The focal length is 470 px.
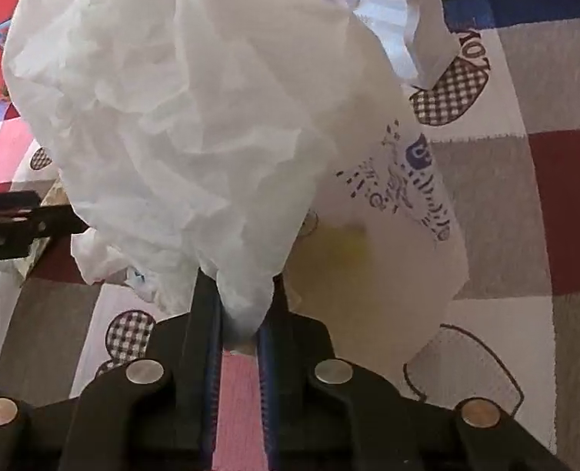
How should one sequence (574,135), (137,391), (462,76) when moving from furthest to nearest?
(462,76) > (574,135) > (137,391)

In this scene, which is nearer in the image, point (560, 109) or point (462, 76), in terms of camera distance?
point (560, 109)

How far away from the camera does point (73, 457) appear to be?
2.24 inches

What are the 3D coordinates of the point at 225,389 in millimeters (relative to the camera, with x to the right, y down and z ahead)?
(-27, 67, 196)

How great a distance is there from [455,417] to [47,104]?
107 mm

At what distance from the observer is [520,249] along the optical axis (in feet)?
0.583

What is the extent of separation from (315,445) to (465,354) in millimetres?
115

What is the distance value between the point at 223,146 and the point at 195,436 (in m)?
0.050

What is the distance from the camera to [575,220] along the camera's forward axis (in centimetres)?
17.3

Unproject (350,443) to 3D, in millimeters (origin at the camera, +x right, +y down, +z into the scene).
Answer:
(10, 33, 69)

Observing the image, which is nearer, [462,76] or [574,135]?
[574,135]

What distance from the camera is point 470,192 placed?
0.651 feet

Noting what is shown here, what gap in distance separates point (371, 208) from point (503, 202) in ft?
0.386

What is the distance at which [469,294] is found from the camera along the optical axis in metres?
0.178

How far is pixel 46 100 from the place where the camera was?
0.317ft

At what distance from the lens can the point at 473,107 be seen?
0.218 metres

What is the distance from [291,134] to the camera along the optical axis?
0.260ft

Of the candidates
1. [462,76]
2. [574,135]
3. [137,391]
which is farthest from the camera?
[462,76]

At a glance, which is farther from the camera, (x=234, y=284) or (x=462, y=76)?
(x=462, y=76)

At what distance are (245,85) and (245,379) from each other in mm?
147

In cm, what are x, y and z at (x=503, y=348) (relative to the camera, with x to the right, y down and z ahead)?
(8.0, 4.5, 16.3)

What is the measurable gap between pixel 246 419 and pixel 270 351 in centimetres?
11.5

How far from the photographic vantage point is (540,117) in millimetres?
200
